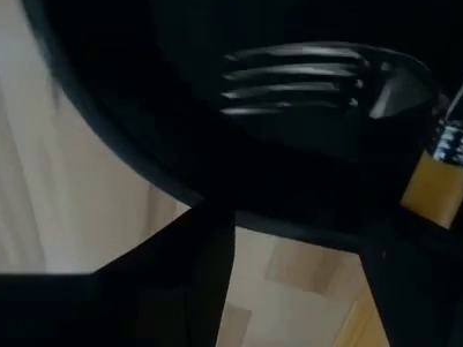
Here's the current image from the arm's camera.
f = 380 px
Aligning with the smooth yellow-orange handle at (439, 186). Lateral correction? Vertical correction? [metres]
Right 0.035 metres; up 0.011 metres.
